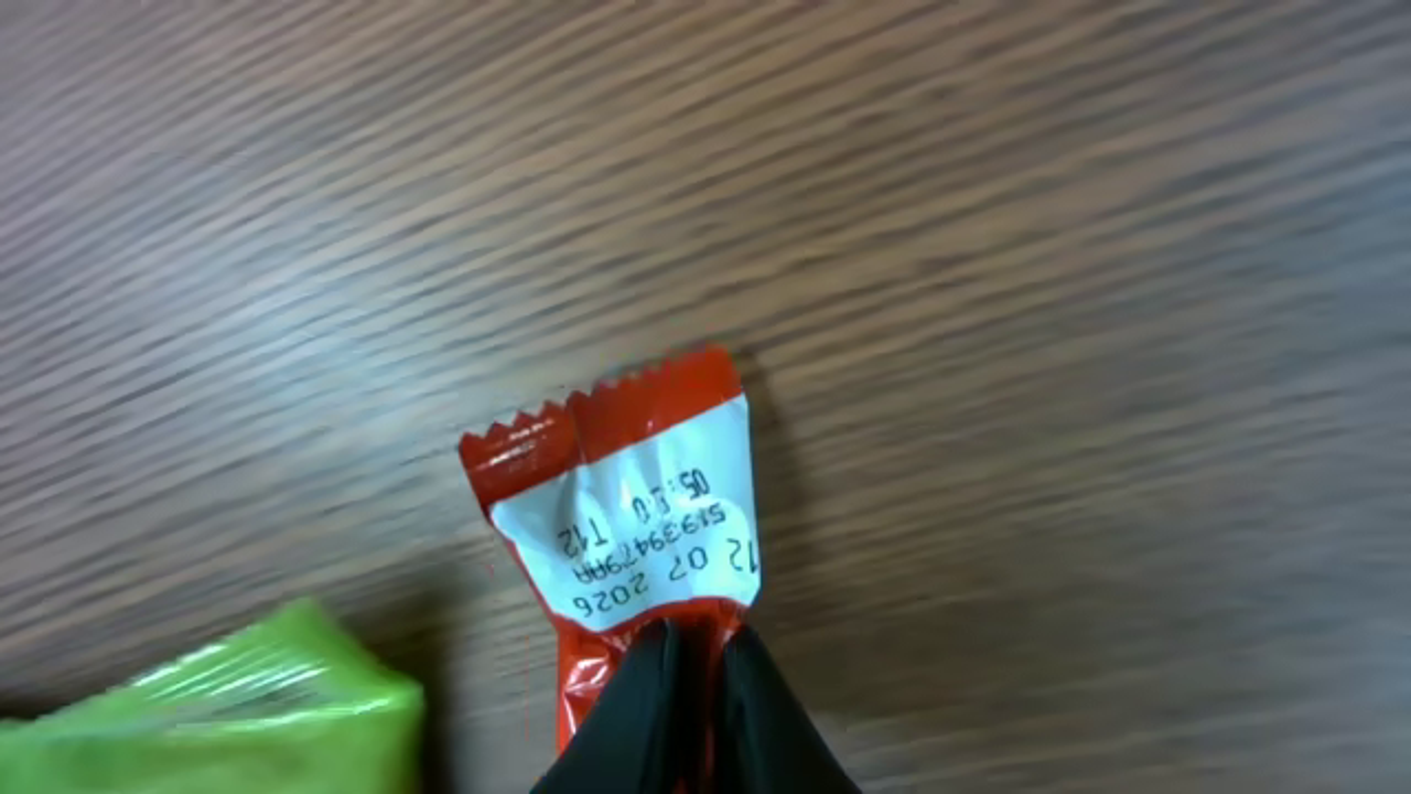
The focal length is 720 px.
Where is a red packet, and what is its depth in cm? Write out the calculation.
Location: (609, 477)
Opposite edges: (532, 582), (753, 507)
Size in pixels = √((753 − 532)² + (582 − 507)²) = 233 px
Actual size ≈ 3.0 cm
Distance = focal length × actual size ÷ size in pixels = 720 × 3.0 ÷ 233 = 9.3 cm
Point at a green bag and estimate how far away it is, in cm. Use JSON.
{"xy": [276, 715], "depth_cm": 9.8}
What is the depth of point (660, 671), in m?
0.076
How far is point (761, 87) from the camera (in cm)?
8.9
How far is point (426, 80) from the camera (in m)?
0.097
